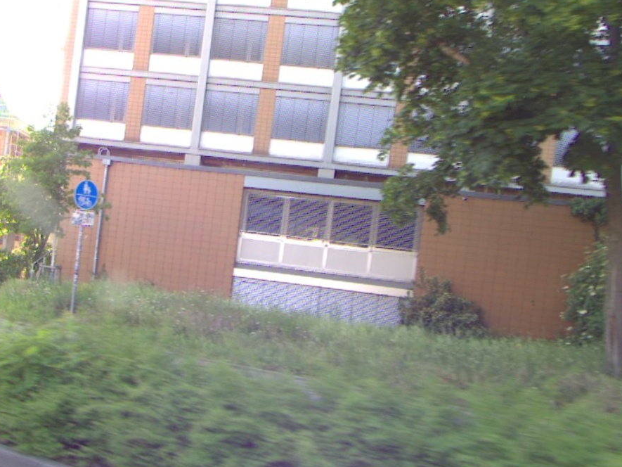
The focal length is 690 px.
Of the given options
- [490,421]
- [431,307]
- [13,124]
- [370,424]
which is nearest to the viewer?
[370,424]

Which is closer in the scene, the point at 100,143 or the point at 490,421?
the point at 490,421

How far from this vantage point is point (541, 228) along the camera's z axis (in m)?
22.8

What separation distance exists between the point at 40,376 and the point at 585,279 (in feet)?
62.0

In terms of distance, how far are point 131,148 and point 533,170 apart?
88.5ft

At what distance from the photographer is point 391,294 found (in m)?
22.9

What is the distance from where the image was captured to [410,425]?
481cm

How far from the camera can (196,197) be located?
2326 cm

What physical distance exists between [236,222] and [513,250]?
8674 mm

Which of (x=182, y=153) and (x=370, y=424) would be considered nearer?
(x=370, y=424)

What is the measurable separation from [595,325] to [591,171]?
1080 centimetres

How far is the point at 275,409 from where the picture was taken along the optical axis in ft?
16.2

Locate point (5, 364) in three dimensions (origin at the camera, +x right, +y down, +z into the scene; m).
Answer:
(-2.55, 1.04, 5.44)

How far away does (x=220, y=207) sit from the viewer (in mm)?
23216

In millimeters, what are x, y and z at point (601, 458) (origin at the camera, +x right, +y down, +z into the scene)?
(1718, 1304, 4400)

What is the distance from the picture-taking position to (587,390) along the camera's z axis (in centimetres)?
1170

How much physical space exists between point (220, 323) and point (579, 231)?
1324 centimetres

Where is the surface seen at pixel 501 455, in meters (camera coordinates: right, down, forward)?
(1.20, 1.36, 4.58)

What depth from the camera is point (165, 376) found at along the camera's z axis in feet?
17.7

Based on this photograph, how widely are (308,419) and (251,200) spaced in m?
19.2

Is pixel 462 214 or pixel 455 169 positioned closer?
pixel 455 169

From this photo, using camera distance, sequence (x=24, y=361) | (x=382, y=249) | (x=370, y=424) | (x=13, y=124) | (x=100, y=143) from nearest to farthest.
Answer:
(x=370, y=424) → (x=24, y=361) → (x=382, y=249) → (x=100, y=143) → (x=13, y=124)

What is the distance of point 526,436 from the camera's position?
15.6ft
